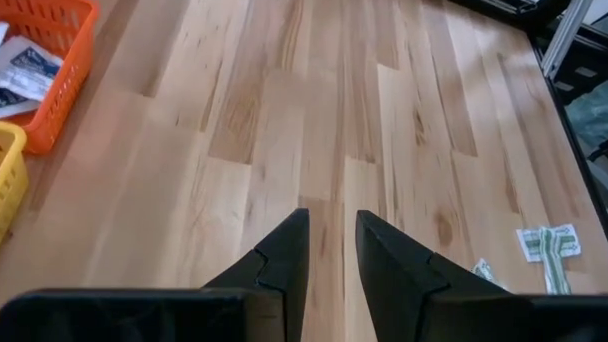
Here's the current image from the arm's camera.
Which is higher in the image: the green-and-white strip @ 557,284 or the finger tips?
the finger tips

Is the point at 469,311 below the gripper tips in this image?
yes

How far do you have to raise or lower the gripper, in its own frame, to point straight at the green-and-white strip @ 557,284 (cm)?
down: 16.9

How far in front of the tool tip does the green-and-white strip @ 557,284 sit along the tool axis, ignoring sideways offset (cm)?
18.2

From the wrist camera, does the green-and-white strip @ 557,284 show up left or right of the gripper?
right

